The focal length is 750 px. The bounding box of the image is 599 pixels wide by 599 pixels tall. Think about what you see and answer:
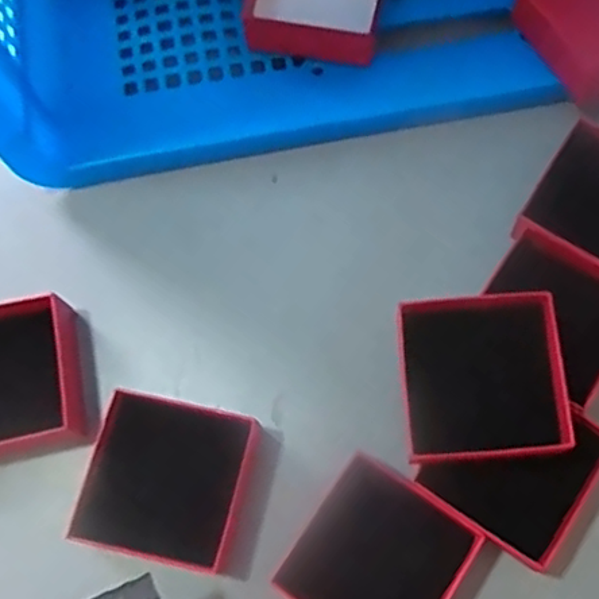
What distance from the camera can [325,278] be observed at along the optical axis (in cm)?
56.5

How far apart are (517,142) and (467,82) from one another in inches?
2.20

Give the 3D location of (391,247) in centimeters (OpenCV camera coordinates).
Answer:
(7.1, -3.9, 56.1)

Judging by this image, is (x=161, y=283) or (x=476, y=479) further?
(x=161, y=283)

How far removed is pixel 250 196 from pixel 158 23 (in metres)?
0.14

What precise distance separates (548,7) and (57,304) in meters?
0.38

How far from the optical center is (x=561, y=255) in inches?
18.26

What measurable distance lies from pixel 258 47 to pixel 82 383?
0.848 feet

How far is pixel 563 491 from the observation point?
0.44 meters

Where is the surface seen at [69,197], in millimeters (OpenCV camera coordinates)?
(-159, -72, 542)

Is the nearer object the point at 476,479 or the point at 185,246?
the point at 476,479

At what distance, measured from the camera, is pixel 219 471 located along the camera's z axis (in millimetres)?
477

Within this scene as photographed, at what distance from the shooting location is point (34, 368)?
49.3cm

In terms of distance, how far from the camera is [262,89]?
20.92 inches

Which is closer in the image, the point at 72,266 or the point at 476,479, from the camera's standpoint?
the point at 476,479

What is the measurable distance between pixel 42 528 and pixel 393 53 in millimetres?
392

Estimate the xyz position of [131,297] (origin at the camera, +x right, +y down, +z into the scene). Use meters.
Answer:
(-0.121, -0.002, 0.565)

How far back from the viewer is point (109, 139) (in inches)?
20.55

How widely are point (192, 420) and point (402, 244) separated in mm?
204

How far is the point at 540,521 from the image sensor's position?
0.44 meters

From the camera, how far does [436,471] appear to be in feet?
1.49
